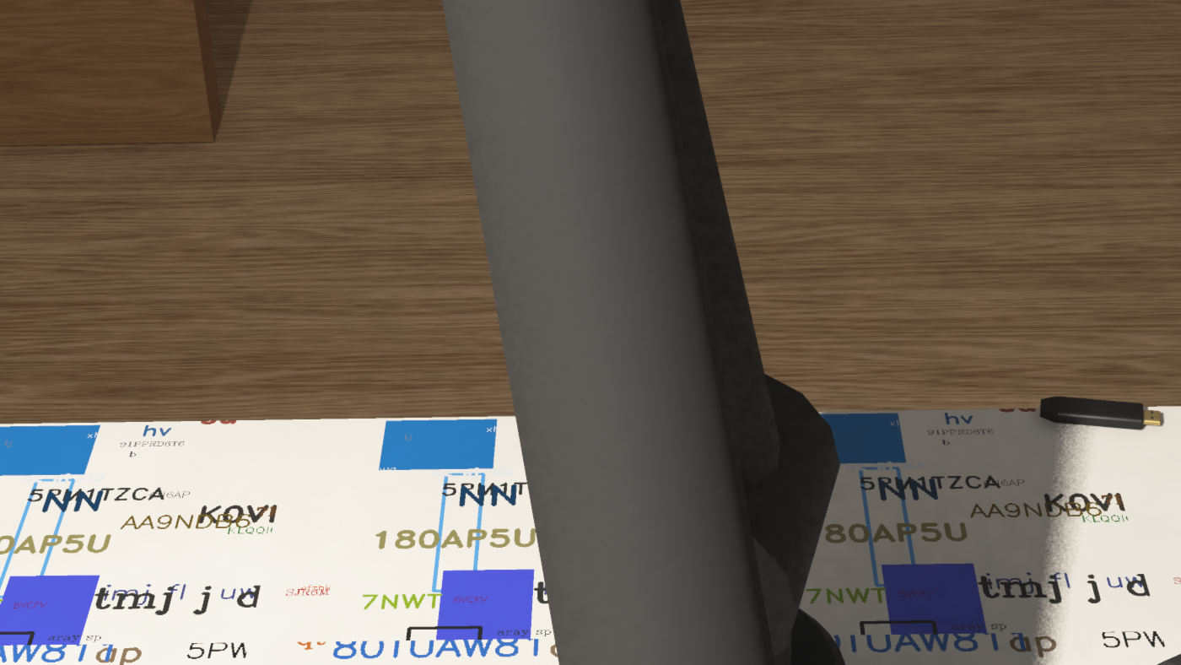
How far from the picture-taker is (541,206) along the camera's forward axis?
0.52 m

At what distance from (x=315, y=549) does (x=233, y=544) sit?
1.27 inches

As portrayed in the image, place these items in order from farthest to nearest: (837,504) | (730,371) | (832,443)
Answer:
1. (837,504)
2. (832,443)
3. (730,371)

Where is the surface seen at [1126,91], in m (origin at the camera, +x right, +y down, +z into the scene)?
(0.735, -0.330, 3.023)

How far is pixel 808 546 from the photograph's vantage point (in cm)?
68.1

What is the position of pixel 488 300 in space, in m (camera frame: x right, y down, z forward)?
(-0.122, -0.039, 2.644)

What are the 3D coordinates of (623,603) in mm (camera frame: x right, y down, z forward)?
(8, 64, 520)

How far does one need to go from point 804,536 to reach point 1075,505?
0.22 metres

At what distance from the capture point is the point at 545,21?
1.712 feet

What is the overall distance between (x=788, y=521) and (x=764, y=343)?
1887mm

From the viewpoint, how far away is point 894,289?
263.6 centimetres

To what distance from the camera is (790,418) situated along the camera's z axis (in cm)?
69.9

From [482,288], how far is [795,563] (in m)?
2.01

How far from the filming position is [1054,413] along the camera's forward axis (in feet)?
2.94

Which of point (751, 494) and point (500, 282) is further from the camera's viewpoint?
point (751, 494)

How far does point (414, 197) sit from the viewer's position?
9.340 feet

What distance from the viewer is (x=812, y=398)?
2461mm

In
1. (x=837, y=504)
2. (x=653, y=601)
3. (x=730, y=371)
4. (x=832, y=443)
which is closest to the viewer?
(x=653, y=601)

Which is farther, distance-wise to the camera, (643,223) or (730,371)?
(730,371)

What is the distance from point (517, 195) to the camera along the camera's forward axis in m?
0.53

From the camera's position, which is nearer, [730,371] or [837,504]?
[730,371]

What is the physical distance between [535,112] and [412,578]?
34.5cm

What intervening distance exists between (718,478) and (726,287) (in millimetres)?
124
